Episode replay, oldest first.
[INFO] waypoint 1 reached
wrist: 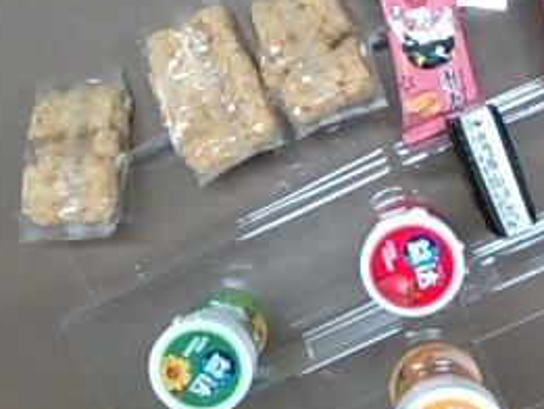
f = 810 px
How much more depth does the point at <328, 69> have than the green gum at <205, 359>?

9.5 centimetres

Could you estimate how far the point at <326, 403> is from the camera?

59.9 centimetres

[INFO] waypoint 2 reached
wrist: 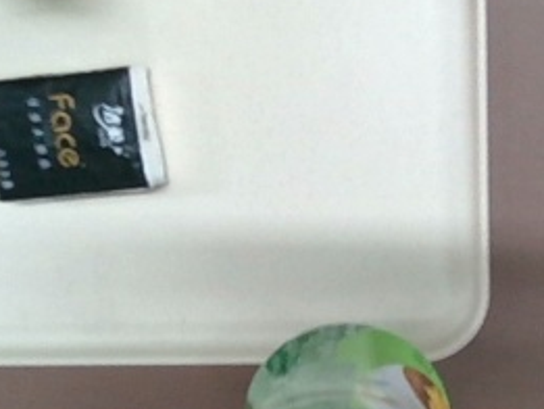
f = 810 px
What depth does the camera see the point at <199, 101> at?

38.2 centimetres

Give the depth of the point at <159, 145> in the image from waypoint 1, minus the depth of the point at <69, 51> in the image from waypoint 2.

20.4 centimetres

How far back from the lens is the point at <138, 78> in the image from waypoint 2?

36.9 centimetres

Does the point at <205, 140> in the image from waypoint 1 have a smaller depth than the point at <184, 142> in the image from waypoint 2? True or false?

False

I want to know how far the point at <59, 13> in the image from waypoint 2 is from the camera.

38.8 centimetres

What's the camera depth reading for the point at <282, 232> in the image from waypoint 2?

38.5 centimetres

